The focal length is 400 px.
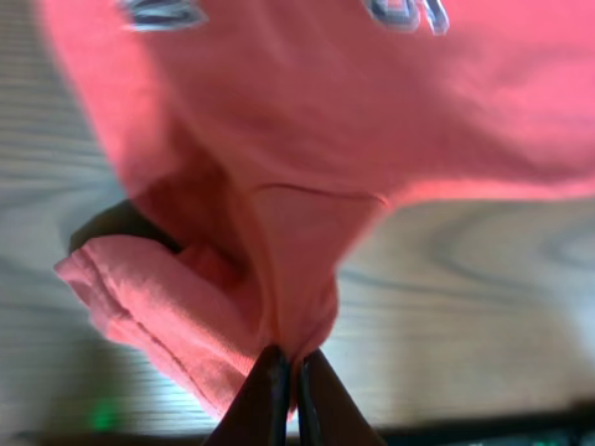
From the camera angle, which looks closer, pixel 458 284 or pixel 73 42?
pixel 73 42

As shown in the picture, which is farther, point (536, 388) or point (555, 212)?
point (536, 388)

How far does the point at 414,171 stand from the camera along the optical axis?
256 millimetres

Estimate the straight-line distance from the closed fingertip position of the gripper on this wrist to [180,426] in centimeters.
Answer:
24.0

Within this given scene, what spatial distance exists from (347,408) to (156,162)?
0.641ft

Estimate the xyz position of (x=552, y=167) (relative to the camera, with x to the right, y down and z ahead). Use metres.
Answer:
(0.176, -0.038, 0.278)

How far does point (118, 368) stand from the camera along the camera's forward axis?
265mm

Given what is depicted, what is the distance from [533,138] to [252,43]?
0.190 m

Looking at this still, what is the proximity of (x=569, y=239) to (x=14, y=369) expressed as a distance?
1.307 ft

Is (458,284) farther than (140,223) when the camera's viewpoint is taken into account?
Yes

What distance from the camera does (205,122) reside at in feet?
0.724

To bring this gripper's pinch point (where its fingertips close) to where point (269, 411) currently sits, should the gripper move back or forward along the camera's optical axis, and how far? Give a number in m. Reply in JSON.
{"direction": "back", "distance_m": 0.032}

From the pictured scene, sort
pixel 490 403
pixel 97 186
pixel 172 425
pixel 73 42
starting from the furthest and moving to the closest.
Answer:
1. pixel 490 403
2. pixel 172 425
3. pixel 97 186
4. pixel 73 42

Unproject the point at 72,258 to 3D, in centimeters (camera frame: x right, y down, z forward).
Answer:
(-12.9, 2.0, 22.8)

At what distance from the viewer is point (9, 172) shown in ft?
0.704

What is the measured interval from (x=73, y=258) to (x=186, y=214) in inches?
2.68

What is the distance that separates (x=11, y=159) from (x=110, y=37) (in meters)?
0.085

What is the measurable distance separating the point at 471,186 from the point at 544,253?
0.298 ft

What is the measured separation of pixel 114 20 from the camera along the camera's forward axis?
0.198 m

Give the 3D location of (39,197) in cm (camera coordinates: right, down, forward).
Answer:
(-14.5, -1.4, 22.1)

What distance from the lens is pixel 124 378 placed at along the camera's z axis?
0.880 ft

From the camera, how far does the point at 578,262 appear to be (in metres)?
0.315

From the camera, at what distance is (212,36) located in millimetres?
208

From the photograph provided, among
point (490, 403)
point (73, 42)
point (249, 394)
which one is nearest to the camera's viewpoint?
point (249, 394)

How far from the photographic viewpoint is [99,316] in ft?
0.785

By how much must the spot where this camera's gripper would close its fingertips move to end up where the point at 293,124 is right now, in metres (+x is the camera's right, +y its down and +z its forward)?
(0.000, -0.089, 0.132)

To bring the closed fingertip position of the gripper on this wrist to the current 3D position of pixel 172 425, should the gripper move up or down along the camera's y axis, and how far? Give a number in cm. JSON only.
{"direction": "down", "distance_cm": 11.3}
